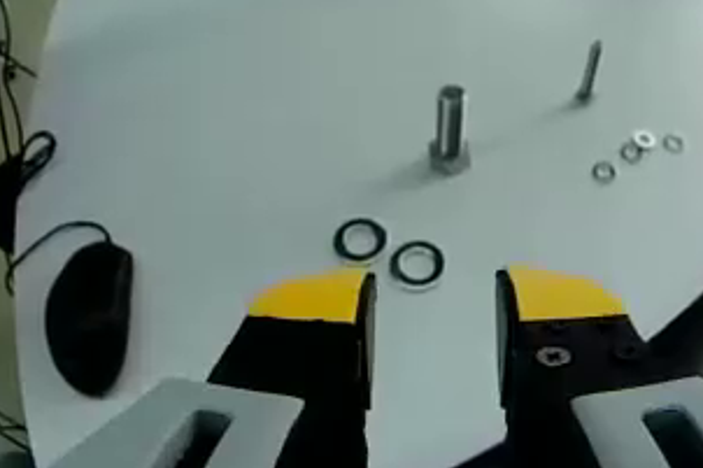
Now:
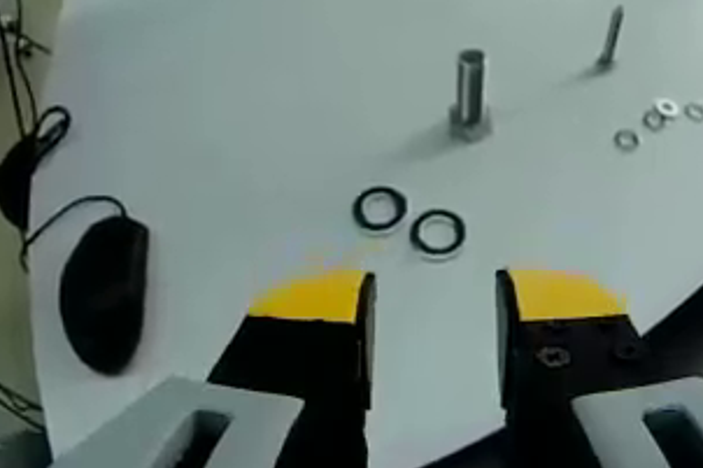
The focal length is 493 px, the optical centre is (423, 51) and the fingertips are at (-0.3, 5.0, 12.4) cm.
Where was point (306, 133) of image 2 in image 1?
[288, 164]
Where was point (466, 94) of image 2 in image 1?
[446, 129]
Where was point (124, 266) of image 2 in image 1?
[109, 292]
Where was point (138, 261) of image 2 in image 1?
[122, 287]
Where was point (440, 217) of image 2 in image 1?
[419, 248]
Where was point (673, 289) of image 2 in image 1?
[660, 314]
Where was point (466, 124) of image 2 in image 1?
[445, 158]
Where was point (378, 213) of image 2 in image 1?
[358, 243]
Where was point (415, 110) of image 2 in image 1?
[397, 141]
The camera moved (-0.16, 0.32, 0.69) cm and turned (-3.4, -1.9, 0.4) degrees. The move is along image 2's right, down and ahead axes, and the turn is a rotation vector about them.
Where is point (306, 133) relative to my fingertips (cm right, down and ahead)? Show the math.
Same point in image 1: (288, 164)
Lens distortion: small
With the camera's turn undone = (288, 164) rotated by (3.4, 1.9, -0.4) degrees = (308, 134)
Disparity in x = 308 − 306 = 2 px, too small to triangulate
Depth by eye ≈ 36.7 cm
Right of the camera ≈ -9.0 cm
Down from the camera ≈ 6.3 cm
Offset = (right, down, depth) − fingertips = (-9.0, 6.3, 36.7) − (-0.3, 5.0, 12.4) = (-8.7, 1.3, 24.3) cm
Between the fingers? no
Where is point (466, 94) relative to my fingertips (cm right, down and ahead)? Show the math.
Same point in image 1: (446, 129)
Lens distortion: small
With the camera's turn undone = (446, 129) rotated by (3.4, 1.9, -0.4) degrees = (463, 99)
Disparity in y = 99 − 94 = 5 px, too small to triangulate
Depth by eye ≈ 33.5 cm
Right of the camera = (x − centre x) × depth ÷ focal length = (466 − 423) × 33.5 ÷ 493 = 2.9 cm
Down from the camera = (y − centre y) × depth ÷ focal length = (94 − 51) × 33.5 ÷ 493 = 2.9 cm
Offset = (right, down, depth) − fingertips = (2.9, 2.9, 33.5) − (-0.3, 5.0, 12.4) = (3.2, -2.1, 21.1) cm
Between the fingers? no
